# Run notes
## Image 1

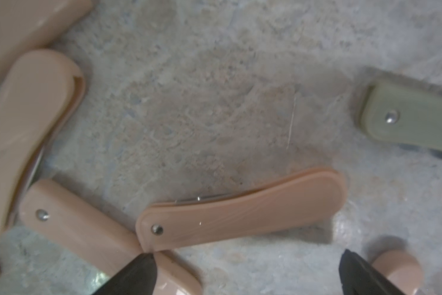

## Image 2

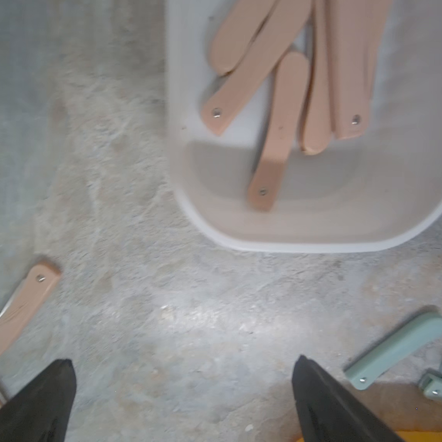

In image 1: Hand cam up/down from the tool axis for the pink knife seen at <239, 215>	Up
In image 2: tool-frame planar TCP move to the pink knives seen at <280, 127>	Right: 66 mm, up: 62 mm
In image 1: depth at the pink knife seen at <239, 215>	93 mm
